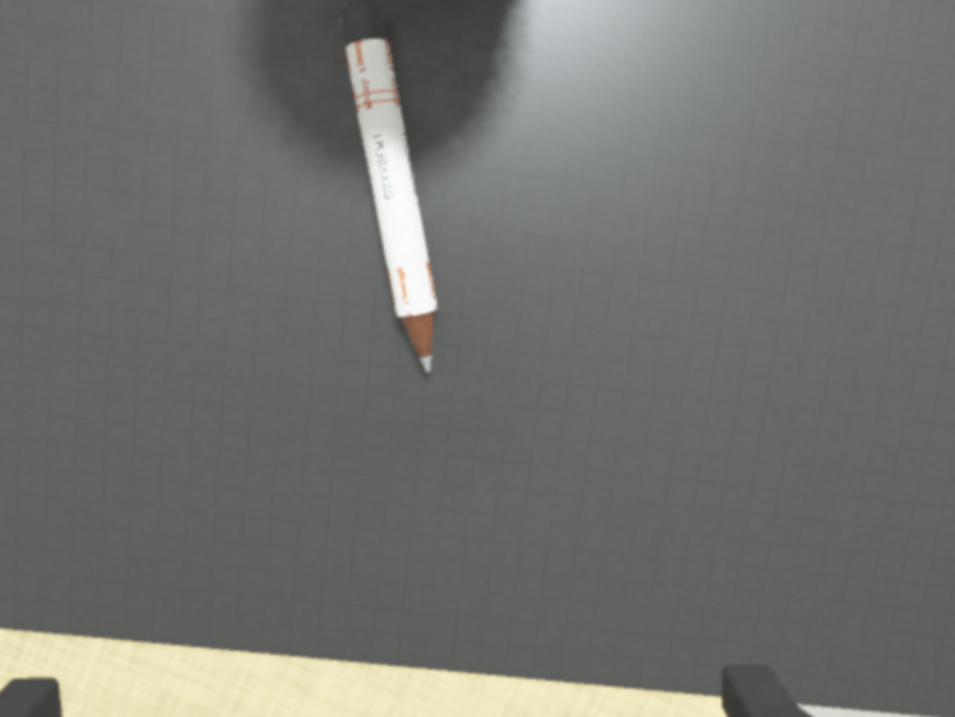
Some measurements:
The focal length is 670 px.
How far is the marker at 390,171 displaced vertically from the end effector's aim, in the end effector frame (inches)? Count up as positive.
+3.5
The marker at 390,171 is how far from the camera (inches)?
8.0
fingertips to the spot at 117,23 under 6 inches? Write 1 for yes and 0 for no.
0
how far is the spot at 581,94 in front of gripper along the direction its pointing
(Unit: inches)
4.9
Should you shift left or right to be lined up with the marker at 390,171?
left
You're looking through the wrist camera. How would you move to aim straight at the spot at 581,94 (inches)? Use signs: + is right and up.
+1.8, +4.5
